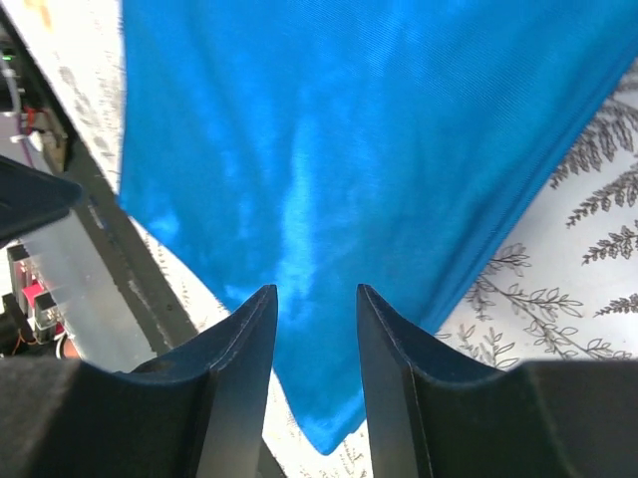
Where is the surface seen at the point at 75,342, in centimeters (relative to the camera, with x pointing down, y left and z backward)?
(18.9, 46.6, -74.0)

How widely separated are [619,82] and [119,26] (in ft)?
0.877

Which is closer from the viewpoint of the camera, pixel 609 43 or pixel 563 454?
pixel 563 454

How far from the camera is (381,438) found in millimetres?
89

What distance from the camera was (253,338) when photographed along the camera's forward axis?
9.7 centimetres

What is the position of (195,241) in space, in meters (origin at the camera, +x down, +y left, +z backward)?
(-0.001, 0.085, -0.270)

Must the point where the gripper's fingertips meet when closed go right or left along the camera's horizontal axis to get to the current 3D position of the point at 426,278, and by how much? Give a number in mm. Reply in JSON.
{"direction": "right", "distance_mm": 44}

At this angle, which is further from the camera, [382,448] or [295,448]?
[295,448]

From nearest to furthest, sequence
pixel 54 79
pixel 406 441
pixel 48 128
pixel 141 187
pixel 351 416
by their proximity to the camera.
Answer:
pixel 406 441, pixel 351 416, pixel 141 187, pixel 54 79, pixel 48 128

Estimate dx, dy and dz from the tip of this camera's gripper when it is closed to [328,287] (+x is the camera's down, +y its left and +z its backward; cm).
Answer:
(0.3, -0.6, -5.0)

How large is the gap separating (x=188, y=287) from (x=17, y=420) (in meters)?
0.295

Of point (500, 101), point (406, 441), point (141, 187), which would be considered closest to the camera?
point (406, 441)

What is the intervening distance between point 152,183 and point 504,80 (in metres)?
0.237

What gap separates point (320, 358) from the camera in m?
0.218

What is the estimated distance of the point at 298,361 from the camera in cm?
22.9

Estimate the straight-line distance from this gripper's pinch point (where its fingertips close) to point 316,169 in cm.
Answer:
5.9

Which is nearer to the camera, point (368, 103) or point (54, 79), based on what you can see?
point (368, 103)

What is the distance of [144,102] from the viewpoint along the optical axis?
249 mm

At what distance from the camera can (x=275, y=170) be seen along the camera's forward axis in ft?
0.639

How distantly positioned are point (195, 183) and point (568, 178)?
202 mm

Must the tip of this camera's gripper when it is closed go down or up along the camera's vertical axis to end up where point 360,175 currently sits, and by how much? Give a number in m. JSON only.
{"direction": "up", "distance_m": 0.047}

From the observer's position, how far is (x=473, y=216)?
133mm

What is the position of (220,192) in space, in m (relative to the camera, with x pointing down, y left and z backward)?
(-0.030, 0.059, -0.233)

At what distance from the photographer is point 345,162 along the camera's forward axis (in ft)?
0.541

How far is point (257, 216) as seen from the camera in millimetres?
217

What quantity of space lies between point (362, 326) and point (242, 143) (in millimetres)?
123

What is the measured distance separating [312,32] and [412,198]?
0.077 metres
